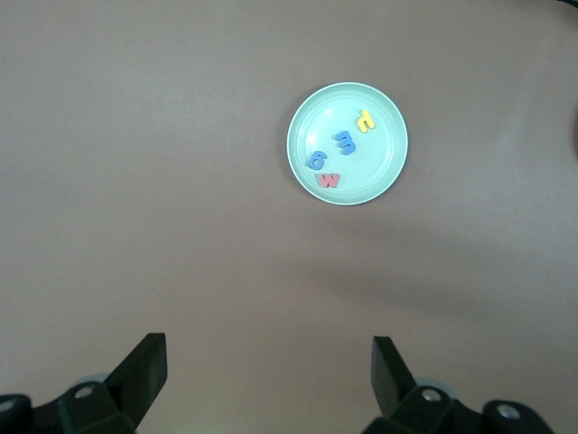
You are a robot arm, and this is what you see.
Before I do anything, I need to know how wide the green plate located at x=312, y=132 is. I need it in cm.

Somewhere near 20.2 cm.

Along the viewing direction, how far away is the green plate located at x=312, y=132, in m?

I'd estimate 0.594 m.

